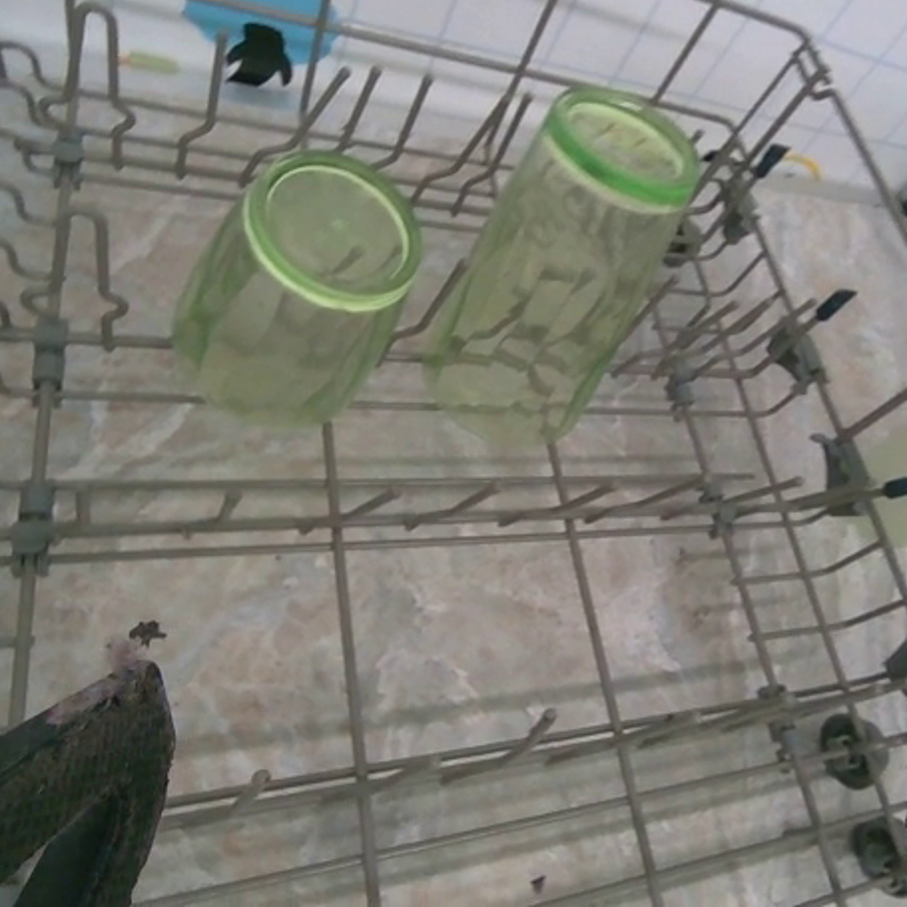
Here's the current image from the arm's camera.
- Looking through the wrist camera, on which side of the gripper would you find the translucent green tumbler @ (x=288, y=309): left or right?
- Left.
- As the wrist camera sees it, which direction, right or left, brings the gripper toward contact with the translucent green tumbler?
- Left.
